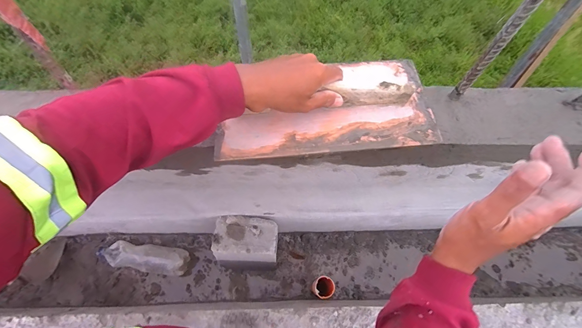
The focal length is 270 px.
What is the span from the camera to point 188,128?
30.3 cm

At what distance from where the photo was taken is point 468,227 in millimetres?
270

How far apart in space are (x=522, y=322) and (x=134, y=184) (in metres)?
0.965

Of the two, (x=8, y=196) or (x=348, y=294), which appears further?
(x=348, y=294)

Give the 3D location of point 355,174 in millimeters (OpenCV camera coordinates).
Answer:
(124, 20, 528)

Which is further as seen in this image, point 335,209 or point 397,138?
point 335,209

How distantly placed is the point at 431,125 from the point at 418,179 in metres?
0.181

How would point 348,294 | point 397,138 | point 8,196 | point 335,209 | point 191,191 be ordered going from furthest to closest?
point 348,294
point 335,209
point 191,191
point 397,138
point 8,196

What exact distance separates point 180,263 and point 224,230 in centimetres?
26.0

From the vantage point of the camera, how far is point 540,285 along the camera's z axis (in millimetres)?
972

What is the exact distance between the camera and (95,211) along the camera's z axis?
72.2 centimetres

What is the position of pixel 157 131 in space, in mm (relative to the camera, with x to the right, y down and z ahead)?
(-143, -34, 293)

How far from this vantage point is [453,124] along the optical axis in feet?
1.400

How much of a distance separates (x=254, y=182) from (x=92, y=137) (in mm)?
310

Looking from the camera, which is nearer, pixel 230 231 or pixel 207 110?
pixel 207 110

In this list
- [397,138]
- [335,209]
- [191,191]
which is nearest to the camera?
[397,138]

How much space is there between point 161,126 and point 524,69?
1503 millimetres

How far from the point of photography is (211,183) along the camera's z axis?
1.804 feet

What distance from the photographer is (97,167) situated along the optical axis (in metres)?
0.285

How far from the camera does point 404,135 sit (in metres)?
0.400

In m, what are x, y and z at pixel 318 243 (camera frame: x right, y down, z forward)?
(0.101, 0.296, 1.018)

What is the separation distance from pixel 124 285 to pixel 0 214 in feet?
2.920

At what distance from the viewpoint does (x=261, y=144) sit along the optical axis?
1.308ft
